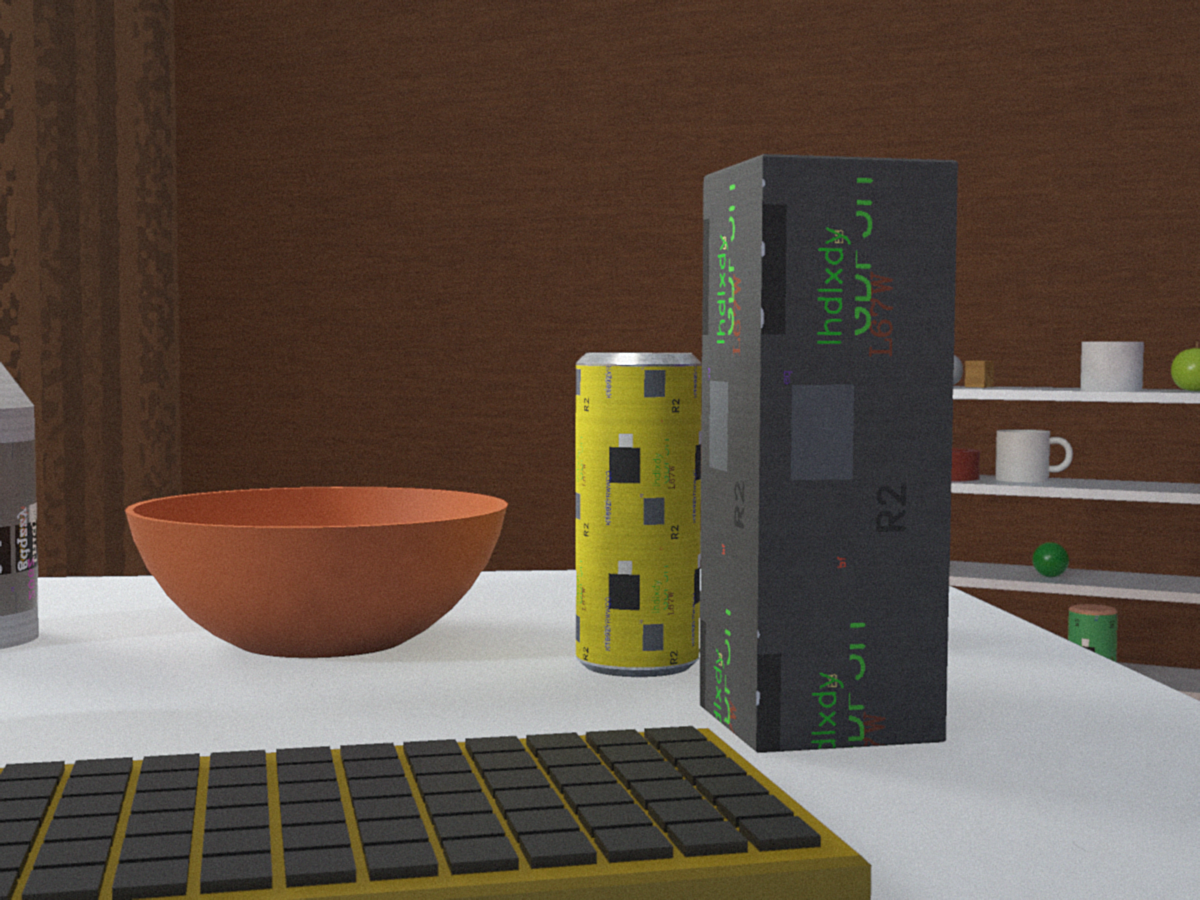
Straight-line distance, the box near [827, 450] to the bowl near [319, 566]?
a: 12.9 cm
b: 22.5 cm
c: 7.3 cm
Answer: b
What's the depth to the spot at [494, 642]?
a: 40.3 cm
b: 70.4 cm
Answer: b
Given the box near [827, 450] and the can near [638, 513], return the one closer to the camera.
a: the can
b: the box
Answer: b
